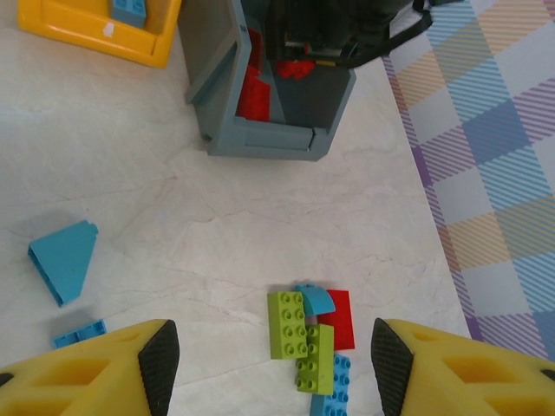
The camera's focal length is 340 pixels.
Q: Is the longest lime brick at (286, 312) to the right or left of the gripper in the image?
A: right
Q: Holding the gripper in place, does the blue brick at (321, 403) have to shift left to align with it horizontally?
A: yes
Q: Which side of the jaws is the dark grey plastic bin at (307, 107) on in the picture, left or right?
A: right
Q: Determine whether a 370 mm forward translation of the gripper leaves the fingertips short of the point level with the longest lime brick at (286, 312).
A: no
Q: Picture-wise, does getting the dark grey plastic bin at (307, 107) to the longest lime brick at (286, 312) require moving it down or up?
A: down
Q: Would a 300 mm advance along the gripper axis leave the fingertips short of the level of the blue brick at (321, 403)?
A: no
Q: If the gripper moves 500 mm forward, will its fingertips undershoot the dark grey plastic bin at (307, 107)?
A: no
